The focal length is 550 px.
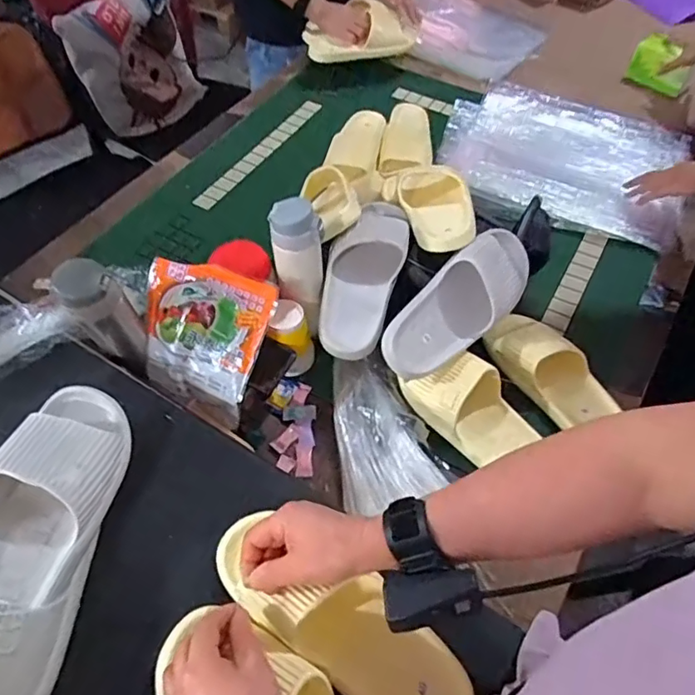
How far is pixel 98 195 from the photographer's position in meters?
1.433

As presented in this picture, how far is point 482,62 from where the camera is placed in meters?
1.300

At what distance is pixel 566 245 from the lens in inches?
38.22

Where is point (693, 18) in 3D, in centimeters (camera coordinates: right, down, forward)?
(92.9, -88.2, 147.6)

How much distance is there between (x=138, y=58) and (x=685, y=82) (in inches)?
53.19

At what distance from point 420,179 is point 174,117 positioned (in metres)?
1.032

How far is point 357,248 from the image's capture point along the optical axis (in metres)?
0.763

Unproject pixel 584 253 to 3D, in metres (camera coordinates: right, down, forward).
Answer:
(0.413, -0.163, 0.958)

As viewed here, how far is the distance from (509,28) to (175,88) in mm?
929

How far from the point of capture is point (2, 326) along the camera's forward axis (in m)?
0.672

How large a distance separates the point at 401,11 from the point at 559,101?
0.411m

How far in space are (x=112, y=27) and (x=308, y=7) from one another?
0.566m

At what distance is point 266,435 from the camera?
749mm

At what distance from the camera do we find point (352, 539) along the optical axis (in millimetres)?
441

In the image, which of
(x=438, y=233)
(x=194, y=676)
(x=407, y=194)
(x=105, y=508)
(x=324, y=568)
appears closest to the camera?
(x=194, y=676)

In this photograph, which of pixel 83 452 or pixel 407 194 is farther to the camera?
pixel 407 194

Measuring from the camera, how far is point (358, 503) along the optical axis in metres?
0.694

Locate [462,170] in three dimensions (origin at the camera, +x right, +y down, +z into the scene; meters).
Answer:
(0.215, -0.332, 1.028)

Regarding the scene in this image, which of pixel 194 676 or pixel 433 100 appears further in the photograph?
pixel 433 100

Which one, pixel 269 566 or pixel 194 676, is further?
pixel 269 566

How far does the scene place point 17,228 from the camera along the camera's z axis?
1.373m

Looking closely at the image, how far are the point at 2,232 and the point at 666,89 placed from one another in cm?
160.8

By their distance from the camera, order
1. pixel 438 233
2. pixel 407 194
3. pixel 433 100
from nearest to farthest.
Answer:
pixel 438 233 → pixel 407 194 → pixel 433 100
